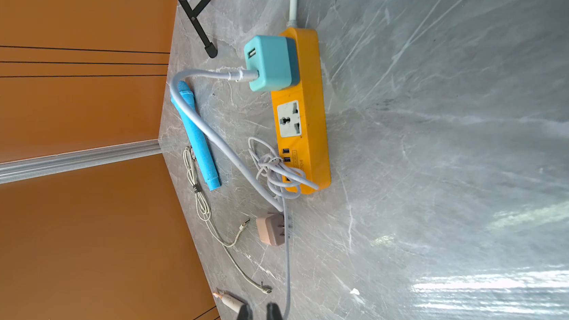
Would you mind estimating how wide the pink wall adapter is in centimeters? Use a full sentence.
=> The estimated width of the pink wall adapter is 4.4 centimeters.
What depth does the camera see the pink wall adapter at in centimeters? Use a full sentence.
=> The camera's distance to the pink wall adapter comes out to 34.2 centimeters.
